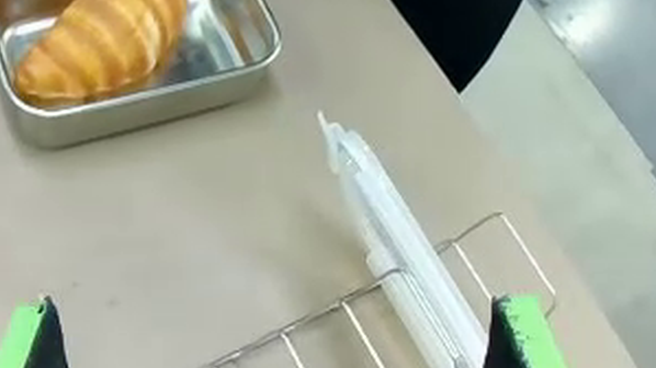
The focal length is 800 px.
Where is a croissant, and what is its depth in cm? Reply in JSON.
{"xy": [121, 29], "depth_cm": 52.9}
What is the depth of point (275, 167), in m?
0.533
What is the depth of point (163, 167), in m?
0.519
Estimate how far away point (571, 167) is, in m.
1.620
